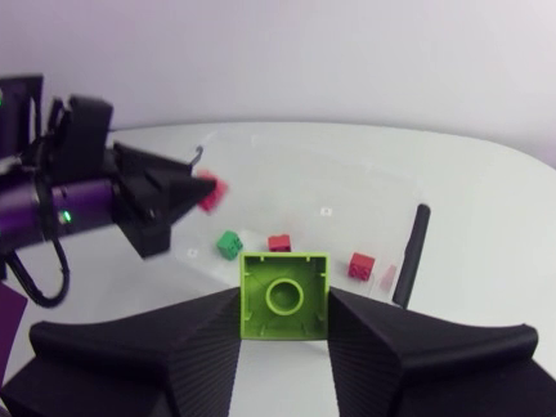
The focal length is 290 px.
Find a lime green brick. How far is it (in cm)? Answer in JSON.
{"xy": [283, 277], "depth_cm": 10.5}
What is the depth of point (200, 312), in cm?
6.9
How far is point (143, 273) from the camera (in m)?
0.447
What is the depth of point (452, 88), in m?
0.522
